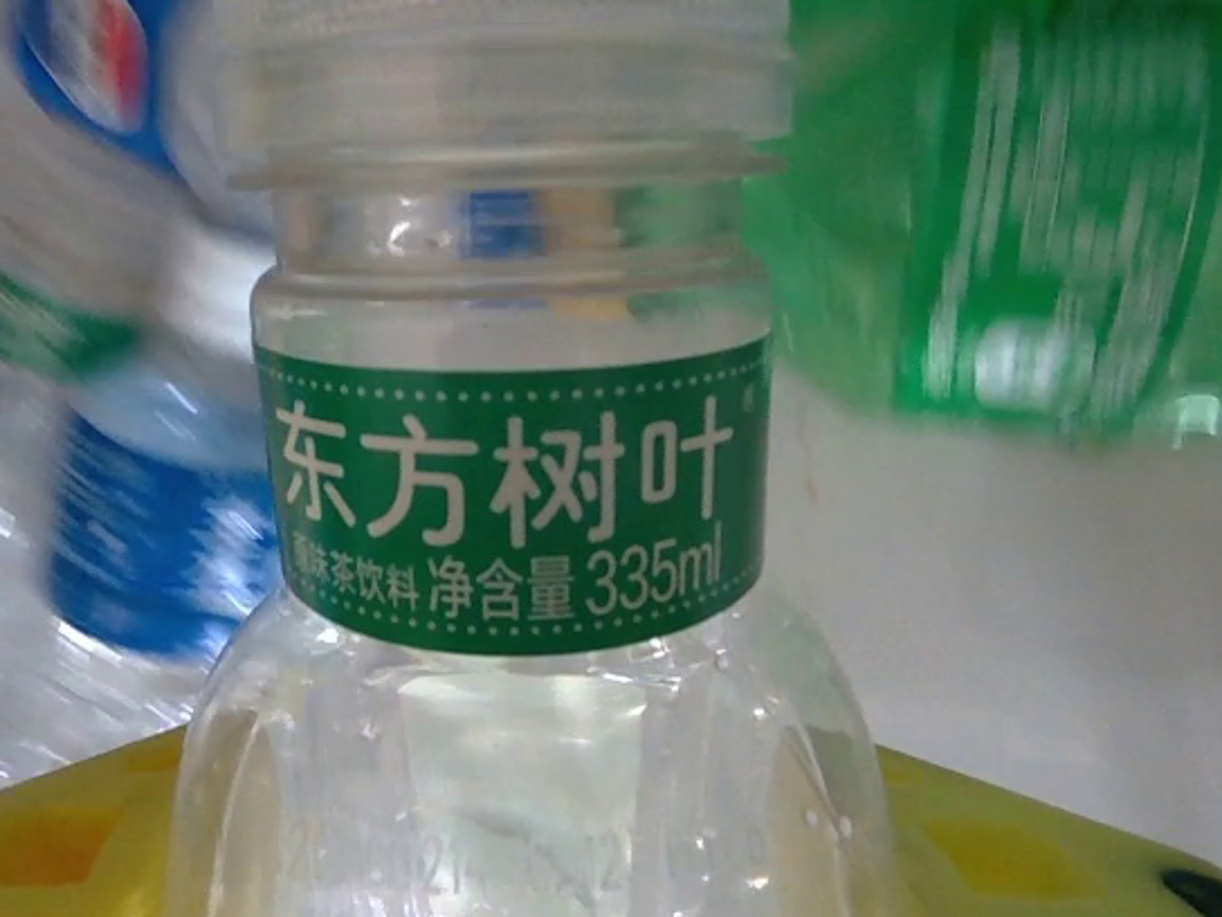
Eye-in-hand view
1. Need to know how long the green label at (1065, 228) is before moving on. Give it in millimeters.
Approximately 52 millimeters
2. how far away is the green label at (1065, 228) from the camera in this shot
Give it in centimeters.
Approximately 11.2 centimeters
